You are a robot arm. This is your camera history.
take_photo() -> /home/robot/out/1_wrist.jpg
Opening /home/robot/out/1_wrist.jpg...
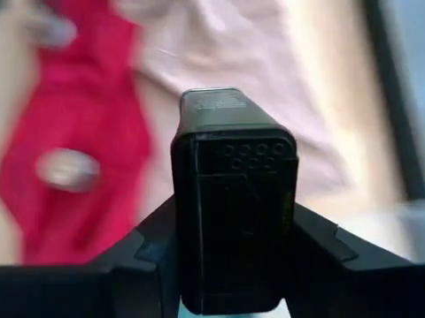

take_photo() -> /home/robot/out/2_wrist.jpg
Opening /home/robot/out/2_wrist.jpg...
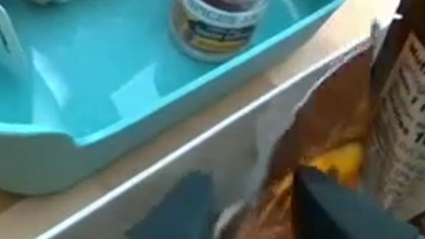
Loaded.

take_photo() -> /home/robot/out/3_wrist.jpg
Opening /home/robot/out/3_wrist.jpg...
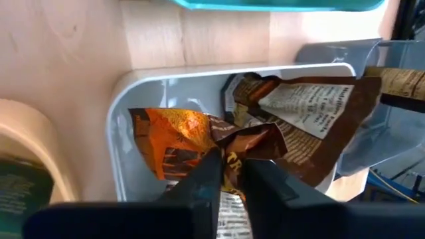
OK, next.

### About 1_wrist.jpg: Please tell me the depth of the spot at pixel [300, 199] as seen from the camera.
12.4in

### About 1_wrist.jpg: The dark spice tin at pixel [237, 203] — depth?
2.9in

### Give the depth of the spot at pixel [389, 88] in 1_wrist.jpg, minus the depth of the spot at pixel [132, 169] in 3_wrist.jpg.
5.4in

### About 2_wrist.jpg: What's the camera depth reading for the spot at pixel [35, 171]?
6.9in

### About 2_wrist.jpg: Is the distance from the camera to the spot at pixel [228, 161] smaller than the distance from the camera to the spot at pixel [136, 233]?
no

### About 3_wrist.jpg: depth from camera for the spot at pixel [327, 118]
5.0in

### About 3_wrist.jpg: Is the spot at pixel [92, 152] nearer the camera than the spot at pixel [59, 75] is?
no

